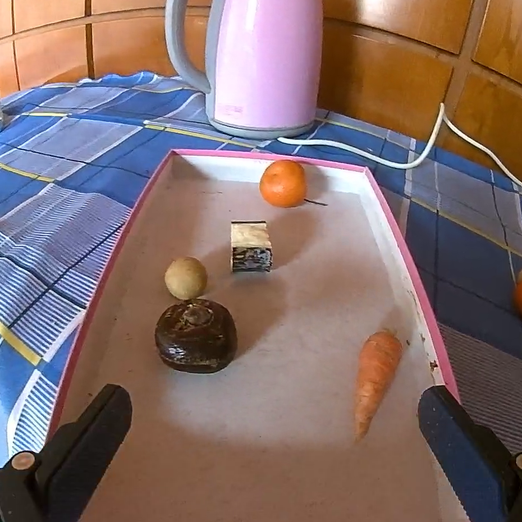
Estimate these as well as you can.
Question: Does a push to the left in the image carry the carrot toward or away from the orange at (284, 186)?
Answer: toward

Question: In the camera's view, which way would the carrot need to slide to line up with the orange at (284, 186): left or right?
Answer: left

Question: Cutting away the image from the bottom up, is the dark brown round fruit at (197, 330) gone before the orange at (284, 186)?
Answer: yes

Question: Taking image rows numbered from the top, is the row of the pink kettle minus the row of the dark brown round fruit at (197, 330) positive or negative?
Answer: negative

